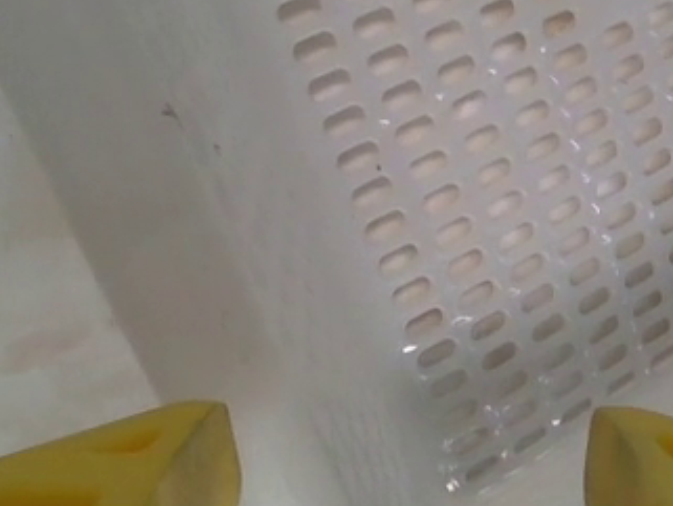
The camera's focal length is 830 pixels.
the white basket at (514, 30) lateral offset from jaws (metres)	right by 0.027
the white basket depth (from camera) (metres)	0.213
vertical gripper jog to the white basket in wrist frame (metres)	up by 0.004
